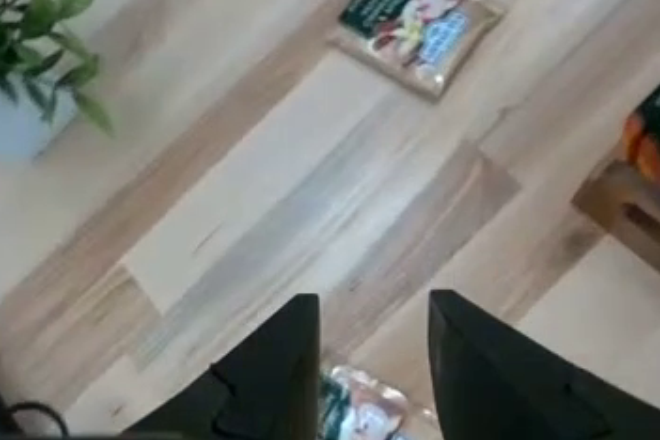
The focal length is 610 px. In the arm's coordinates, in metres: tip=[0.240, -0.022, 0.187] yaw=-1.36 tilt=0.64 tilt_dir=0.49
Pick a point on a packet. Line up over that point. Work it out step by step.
Packet: pixel (416, 19)
Spot straight below the gripper: (428, 360)
Gap right in the image ~ 0.004 m
Gap up in the image ~ 0.180 m
Image right, in the arm's axes = (cos(yaw), sin(yaw)) = (cos(-1.36), sin(-1.36)) = (0.209, -0.978)
Image up, in the arm's axes = (-sin(yaw), cos(yaw)) = (0.978, 0.209)
Move = gap right * image right + gap up * image up = 0.004 * (0.209, -0.978) + 0.180 * (0.978, 0.209) = (0.177, 0.034) m
Target = tip + move = (0.240, -0.022) + (0.177, 0.034) = (0.417, 0.012) m
Length of the move = sqrt(0.177**2 + 0.034**2) = 0.180 m
Already lined up (within 0.02 m)? 0.180 >= 0.02, so no
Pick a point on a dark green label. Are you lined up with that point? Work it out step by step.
Dark green label: pixel (378, 2)
Spot straight below the gripper: (428, 360)
Gap right in the image ~ -0.017 m
Gap up in the image ~ 0.195 m
Image right, in the arm's axes = (cos(yaw), sin(yaw)) = (cos(-1.36), sin(-1.36)) = (0.209, -0.978)
Image up, in the arm's axes = (-sin(yaw), cos(yaw)) = (0.978, 0.209)
Move = gap right * image right + gap up * image up = -0.017 * (0.209, -0.978) + 0.195 * (0.978, 0.209) = (0.187, 0.057) m
Target = tip + move = (0.240, -0.022) + (0.187, 0.057) = (0.427, 0.035) m
Length of the move = sqrt(0.187**2 + 0.057**2) = 0.195 m
Lined up (within 0.02 m)? 0.195 >= 0.02, so no
